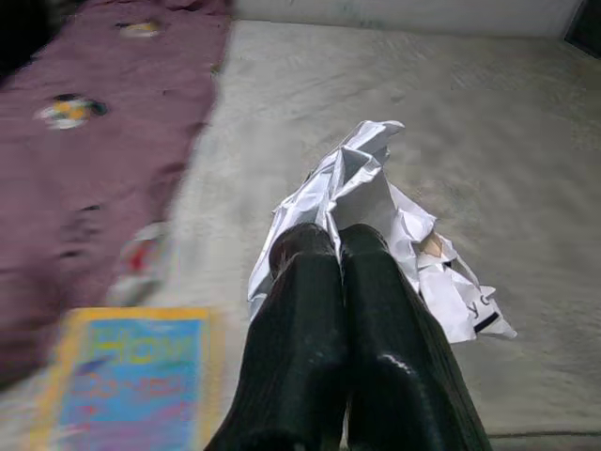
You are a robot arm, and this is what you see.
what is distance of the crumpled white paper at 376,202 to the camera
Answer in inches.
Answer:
4.6
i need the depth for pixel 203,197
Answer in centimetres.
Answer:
61.6
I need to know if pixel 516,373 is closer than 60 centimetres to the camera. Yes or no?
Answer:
yes
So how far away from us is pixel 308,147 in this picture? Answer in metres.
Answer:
0.747
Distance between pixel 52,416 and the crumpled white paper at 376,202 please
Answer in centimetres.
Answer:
39.7
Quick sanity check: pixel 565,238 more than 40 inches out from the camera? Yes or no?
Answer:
no
